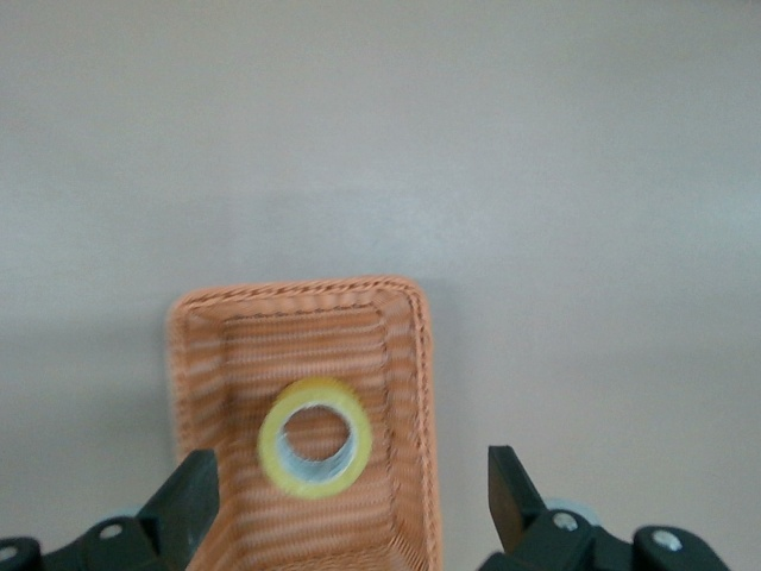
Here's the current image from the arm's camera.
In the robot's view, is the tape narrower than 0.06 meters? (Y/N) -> N.
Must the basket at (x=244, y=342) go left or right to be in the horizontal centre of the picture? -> Right.
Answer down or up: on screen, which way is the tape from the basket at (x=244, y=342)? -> Down.
